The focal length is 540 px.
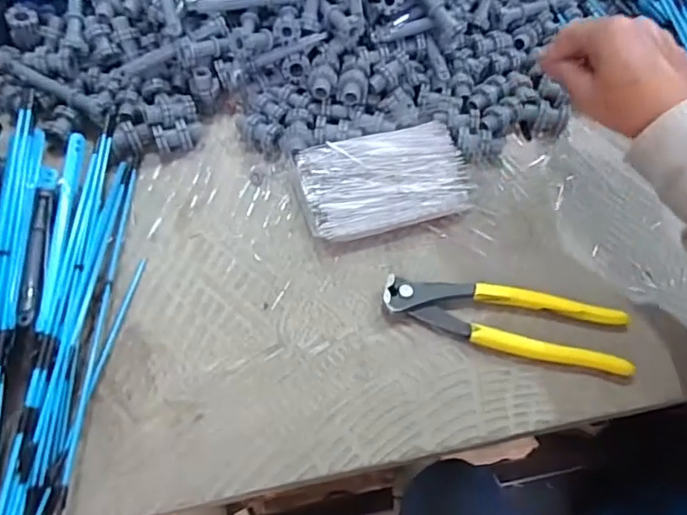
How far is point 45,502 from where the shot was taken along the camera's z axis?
11.78 inches

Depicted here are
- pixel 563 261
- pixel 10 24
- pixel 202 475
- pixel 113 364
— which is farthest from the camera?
pixel 10 24

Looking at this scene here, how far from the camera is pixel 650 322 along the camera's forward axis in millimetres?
380

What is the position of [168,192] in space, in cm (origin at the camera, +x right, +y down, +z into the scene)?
(-13.6, -5.0, 42.2)

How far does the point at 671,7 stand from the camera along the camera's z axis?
46.1cm

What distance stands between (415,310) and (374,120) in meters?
0.164

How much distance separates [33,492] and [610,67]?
419mm

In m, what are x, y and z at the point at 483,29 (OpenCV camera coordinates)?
(0.129, -0.210, 0.498)

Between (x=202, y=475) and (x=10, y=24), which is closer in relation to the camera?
(x=202, y=475)

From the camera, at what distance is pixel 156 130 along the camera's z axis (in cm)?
42.3

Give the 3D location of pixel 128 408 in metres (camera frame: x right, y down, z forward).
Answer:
(-0.132, 0.093, 0.334)

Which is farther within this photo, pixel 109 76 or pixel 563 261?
pixel 109 76

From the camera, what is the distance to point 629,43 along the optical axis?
0.335 meters

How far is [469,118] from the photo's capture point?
1.464 feet

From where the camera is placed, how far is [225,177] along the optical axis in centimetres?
43.3

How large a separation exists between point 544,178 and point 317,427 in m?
0.272

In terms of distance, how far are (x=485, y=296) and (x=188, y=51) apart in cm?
29.7

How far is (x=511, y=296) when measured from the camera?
379 mm

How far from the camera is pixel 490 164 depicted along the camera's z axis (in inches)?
17.29

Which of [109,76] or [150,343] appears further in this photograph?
[109,76]

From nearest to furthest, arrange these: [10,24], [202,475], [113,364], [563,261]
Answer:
[202,475], [113,364], [563,261], [10,24]

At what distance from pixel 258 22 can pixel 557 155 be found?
0.899 ft
